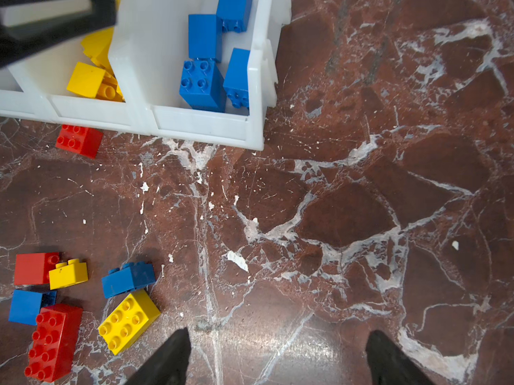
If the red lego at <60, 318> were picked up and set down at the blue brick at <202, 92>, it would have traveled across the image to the right.
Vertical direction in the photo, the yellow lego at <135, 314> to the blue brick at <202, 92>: up.
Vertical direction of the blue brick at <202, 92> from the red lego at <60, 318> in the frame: up
